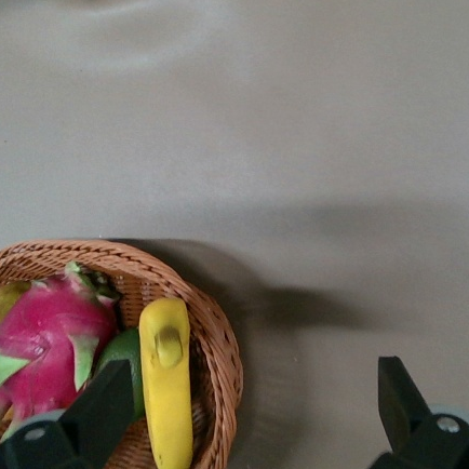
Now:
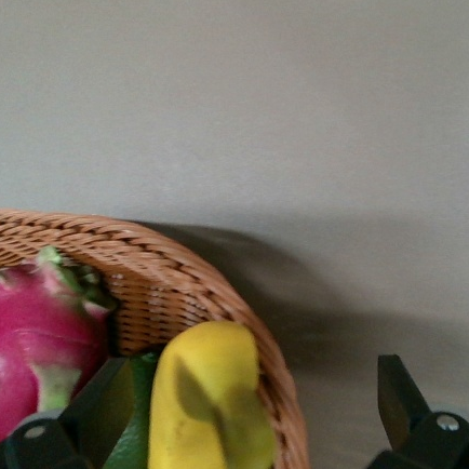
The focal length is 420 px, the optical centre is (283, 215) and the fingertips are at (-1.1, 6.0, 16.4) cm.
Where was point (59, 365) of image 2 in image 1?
[85, 335]
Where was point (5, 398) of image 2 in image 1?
[55, 355]
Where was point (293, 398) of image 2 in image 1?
[217, 340]
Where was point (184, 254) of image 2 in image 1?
[152, 261]
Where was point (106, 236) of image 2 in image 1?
[106, 252]
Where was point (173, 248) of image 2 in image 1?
[145, 257]
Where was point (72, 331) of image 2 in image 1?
[92, 314]
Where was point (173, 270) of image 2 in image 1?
[147, 271]
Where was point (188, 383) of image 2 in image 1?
[150, 332]
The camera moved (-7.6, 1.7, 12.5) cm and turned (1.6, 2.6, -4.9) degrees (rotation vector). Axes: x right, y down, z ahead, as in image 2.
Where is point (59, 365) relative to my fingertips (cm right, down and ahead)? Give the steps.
Same point in image 1: (85, 335)
Lens distortion: small
Corrected for the turn = (85, 335) rotated by (-1.6, -2.6, 4.9) degrees = (49, 332)
Disparity in y = 332 − 365 = -33 px
Pixels from centre = 332 − 215 = 117 px
Depth = (focal length × move down − pixels from centre × move ahead) / disparity = (420 × 1.7 − 117 × 12.5) / (-33) = (714 − 1462.5) / (-33) = -748.5 / (-33) = 22.7 cm
Right of the camera ≈ -12.3 cm
Down from the camera ≈ 8.2 cm
Offset = (right, down, depth) − fingertips = (-12.3, 8.2, 22.7) − (-1.1, 6.0, 16.4) = (-11.2, 2.2, 6.3) cm
Between the fingers? no
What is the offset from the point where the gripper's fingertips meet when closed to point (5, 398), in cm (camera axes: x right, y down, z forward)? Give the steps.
Same point in image 1: (55, 355)
Lens distortion: small
Corrected for the turn = (55, 355) rotated by (-1.6, -2.6, 4.9) degrees = (15, 351)
Disparity in y = 351 − 398 = -47 px
Pixels from centre = 351 − 215 = 136 px
Depth = (focal length × move down − pixels from centre × move ahead) / disparity = (420 × 1.7 − 136 × 12.5) / (-47) = (714 − 1700) / (-47) = -986 / (-47) = 21.0 cm
Right of the camera ≈ -14.1 cm
Down from the camera ≈ 9.3 cm
Offset = (right, down, depth) − fingertips = (-14.1, 9.3, 21.0) − (-1.1, 6.0, 16.4) = (-13.0, 3.3, 4.6) cm
Between the fingers? no
